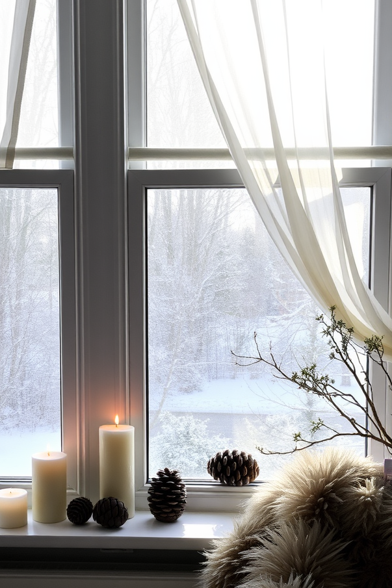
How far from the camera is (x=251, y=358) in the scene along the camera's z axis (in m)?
1.72

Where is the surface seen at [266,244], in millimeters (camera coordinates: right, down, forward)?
(170, -117, 1733)

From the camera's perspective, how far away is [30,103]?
1.73m

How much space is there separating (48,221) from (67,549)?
80 cm

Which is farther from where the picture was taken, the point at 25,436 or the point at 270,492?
the point at 25,436

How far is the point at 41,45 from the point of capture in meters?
1.73

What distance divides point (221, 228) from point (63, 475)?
0.71 m

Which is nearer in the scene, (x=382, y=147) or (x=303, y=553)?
(x=303, y=553)

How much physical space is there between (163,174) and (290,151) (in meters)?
0.32

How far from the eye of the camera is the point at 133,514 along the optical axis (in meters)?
1.66

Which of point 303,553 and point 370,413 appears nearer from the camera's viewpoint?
point 303,553

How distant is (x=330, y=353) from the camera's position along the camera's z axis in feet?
5.51

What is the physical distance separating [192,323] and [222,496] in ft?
1.42

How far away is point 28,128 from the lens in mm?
1724

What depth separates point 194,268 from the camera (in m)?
1.73

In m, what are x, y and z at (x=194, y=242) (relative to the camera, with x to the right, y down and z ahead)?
(0.00, -0.12, 1.73)

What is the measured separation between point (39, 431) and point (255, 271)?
0.67 m

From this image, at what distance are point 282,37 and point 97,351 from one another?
0.82 meters

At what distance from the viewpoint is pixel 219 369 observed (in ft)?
5.67

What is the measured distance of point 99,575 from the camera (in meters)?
1.53

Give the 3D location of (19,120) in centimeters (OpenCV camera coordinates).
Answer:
(-41, -40, 166)
